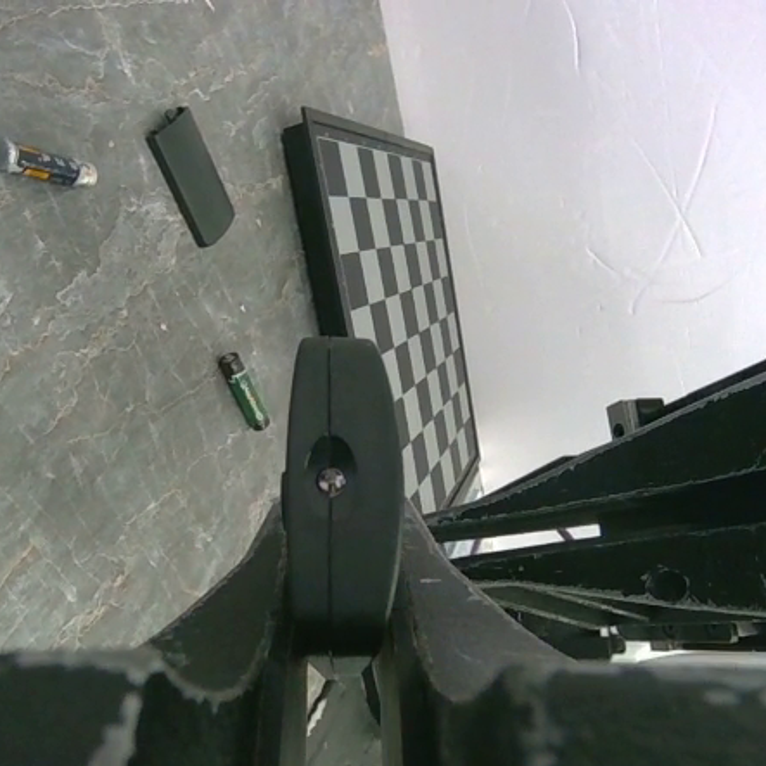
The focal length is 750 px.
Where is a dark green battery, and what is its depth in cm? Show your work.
Position in the image: (239, 381)
Endpoints: (226, 355), (263, 428)
Size in pixels = √((263 - 226)² + (428 - 355)²) = 82 px
Physical size ≈ 4.2 cm
Distance = focal length · physical size / size in pixels = 750 · 4.2 / 82 = 38.4 cm
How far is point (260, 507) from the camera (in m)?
0.38
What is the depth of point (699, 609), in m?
0.19
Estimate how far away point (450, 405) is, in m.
0.68
